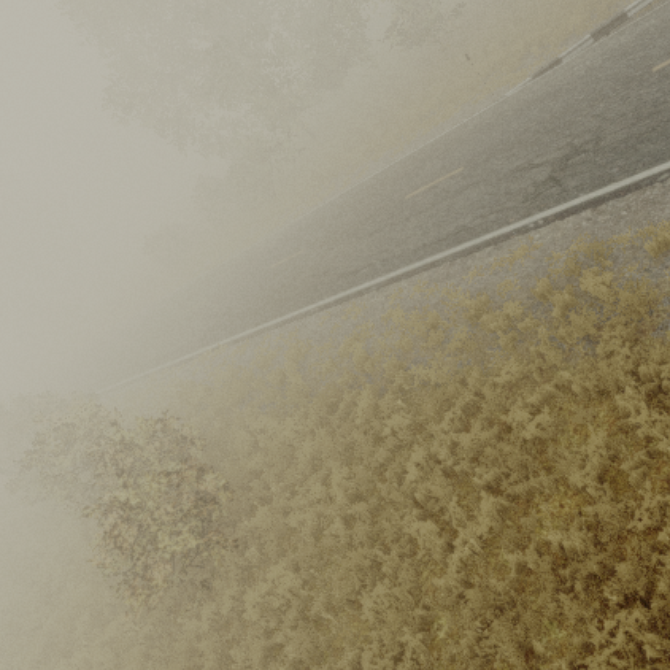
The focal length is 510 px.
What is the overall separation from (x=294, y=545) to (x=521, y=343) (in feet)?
19.2

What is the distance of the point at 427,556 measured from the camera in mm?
7858

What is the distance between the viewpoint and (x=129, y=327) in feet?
111

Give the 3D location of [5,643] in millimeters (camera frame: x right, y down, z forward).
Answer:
(-9647, 8888, 16534)

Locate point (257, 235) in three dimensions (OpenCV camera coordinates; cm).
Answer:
(-412, -546, 2692)

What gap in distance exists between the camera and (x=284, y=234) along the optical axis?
2308 cm

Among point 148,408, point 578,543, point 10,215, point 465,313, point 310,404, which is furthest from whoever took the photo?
point 10,215

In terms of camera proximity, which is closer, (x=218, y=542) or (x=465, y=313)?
(x=465, y=313)

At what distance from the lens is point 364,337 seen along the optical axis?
13.0 meters

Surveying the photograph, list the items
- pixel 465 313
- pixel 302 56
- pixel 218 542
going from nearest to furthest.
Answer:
pixel 465 313 → pixel 218 542 → pixel 302 56

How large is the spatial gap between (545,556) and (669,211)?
20.2ft

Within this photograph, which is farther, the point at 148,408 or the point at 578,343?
the point at 148,408

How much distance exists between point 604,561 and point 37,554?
759 inches

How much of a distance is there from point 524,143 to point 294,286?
351 inches

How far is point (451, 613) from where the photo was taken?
24.0 feet

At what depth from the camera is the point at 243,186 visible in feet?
99.4

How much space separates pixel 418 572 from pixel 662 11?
14672mm

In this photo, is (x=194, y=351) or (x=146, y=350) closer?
(x=194, y=351)

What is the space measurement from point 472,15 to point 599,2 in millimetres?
11101

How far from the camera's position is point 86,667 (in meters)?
12.6

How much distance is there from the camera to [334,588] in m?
8.66

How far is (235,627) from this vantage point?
9991 mm

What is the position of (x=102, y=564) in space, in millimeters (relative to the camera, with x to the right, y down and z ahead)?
(-4649, 4493, 11021)
